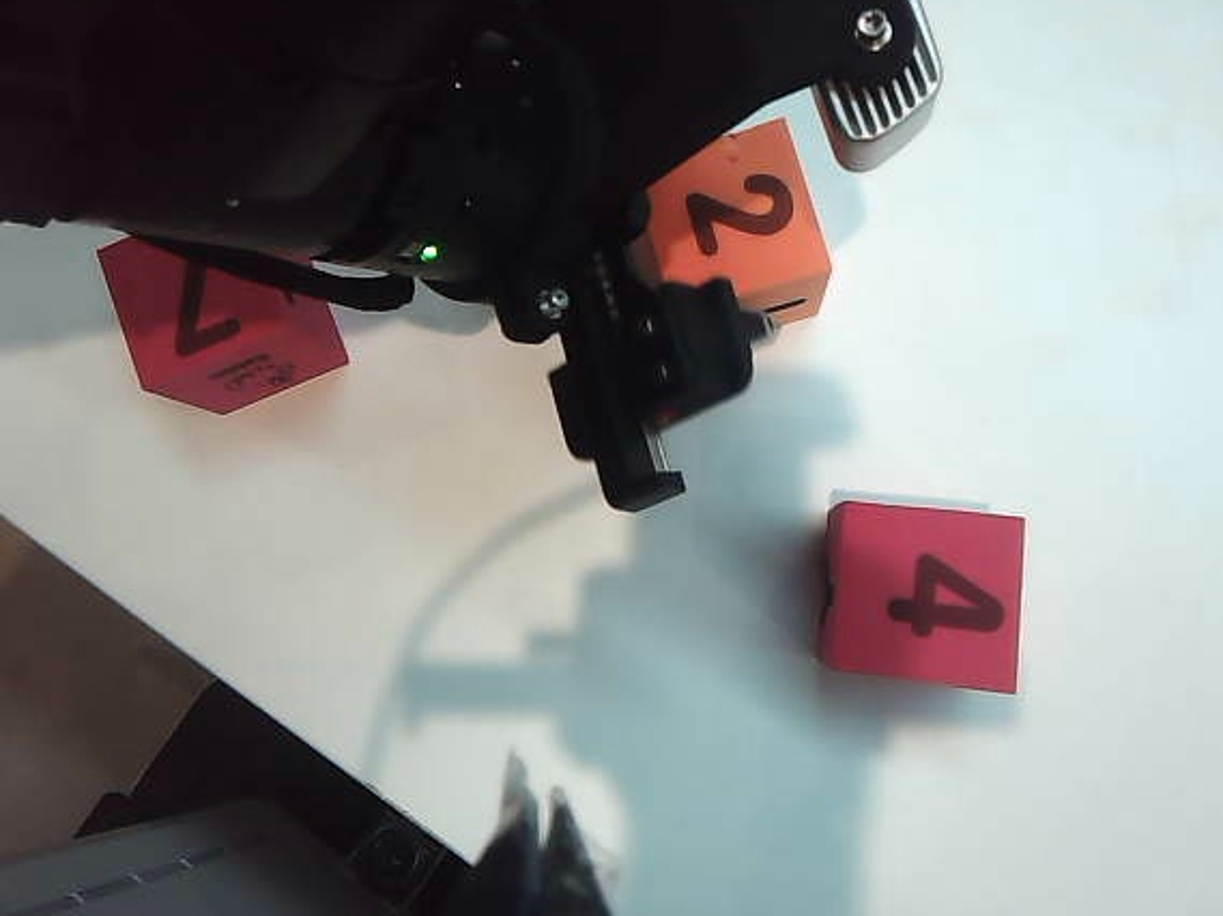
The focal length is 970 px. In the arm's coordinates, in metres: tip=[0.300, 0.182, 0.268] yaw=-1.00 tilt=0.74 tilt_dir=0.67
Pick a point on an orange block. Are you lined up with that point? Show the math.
Orange block: at (736, 220)
Where the gripper would land if lowered straight down: (673, 689)
Error right in the image ≈ 0.020 m
Error up in the image ≈ 0.143 m
Image right, in the arm's axes = (cos(yaw), sin(yaw)) = (cos(-1.00), sin(-1.00)) = (0.540, -0.841)
Image up, in the arm's axes = (-sin(yaw), cos(yaw)) = (0.841, 0.540)
Move = error right * image right + error up * image up = 0.020 * (0.540, -0.841) + 0.143 * (0.841, 0.540) = (0.131, 0.060) m
Goal = tip + move = (0.300, 0.182) + (0.131, 0.060) = (0.431, 0.242) m
Distance to move = sqrt(0.131^2 + 0.060^2) = 0.144 m
Lined up (within 0.02 m)? 0.144 >= 0.02, so no
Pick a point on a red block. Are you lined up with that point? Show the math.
Red block: at (220, 342)
Where the gripper would land if lowered straight down: (673, 689)
Error right in the image ≈ -0.142 m
Error up in the image ≈ 0.105 m
Image right, in the arm's axes = (cos(yaw), sin(yaw)) = (cos(-1.00), sin(-1.00)) = (0.540, -0.841)
Image up, in the arm's axes = (-sin(yaw), cos(yaw)) = (0.841, 0.540)
Move = error right * image right + error up * image up = -0.142 * (0.540, -0.841) + 0.105 * (0.841, 0.540) = (0.012, 0.176) m
Goal = tip + move = (0.300, 0.182) + (0.012, 0.176) = (0.312, 0.358) m
Distance to move = sqrt(0.012^2 + 0.176^2) = 0.176 m
Lined up (within 0.02 m)? 0.176 >= 0.02, so no
